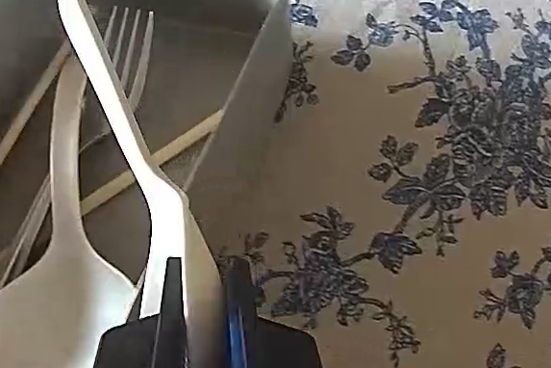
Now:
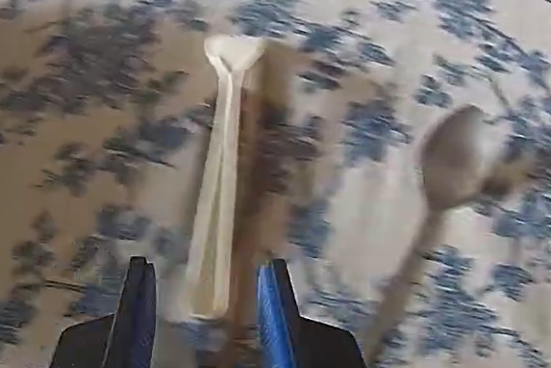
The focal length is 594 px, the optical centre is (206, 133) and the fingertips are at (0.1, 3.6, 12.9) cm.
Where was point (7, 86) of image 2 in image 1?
[394, 168]
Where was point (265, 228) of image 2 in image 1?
out of view
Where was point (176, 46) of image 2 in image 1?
out of view
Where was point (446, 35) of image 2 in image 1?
out of view
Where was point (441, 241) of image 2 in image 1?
out of view
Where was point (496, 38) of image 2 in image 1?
out of view
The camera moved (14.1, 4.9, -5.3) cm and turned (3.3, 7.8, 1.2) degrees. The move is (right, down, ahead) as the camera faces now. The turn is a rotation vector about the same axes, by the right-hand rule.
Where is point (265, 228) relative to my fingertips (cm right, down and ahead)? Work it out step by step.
Match in image 1: out of view, so can't triangulate
Estimated depth: about 22.2 cm
Right of the camera = (x - centre x) * depth / focal length = (265 - 206) * 22.2 / 594 = 2.2 cm
Down from the camera = (y - centre y) * depth / focal length = (228 - 133) * 22.2 / 594 = 3.6 cm
From the fingertips = (right, down, depth) - fingertips = (2.2, 3.6, 22.2) - (0.1, 3.6, 12.9) = (2.1, 0.0, 9.3) cm
Between the fingers? no
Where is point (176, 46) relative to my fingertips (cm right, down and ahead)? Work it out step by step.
Match in image 1: out of view, so can't triangulate
Estimated depth: about 28.9 cm
Right of the camera = (x - centre x) * depth / focal length = (176 - 206) * 28.9 / 594 = -1.5 cm
Down from the camera = (y - centre y) * depth / focal length = (46 - 133) * 28.9 / 594 = -4.2 cm
From the fingertips = (right, down, depth) - fingertips = (-1.5, -4.2, 28.9) - (0.1, 3.6, 12.9) = (-1.6, -7.8, 16.0) cm
Between the fingers? no
